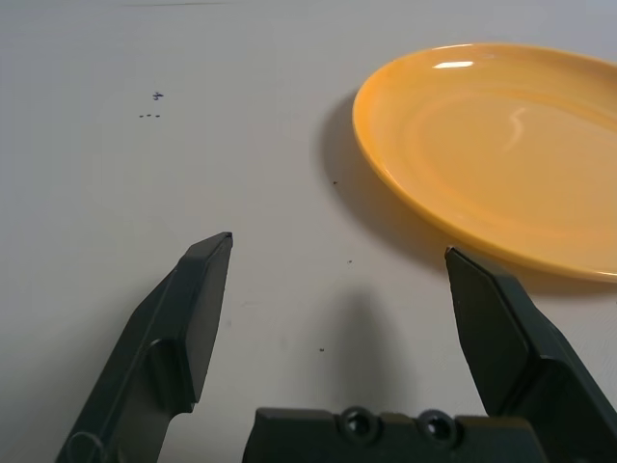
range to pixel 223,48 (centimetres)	30.9
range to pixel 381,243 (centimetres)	17.0
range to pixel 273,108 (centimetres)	24.8
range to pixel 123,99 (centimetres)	26.7
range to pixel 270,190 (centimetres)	19.6
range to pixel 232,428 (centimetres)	12.2
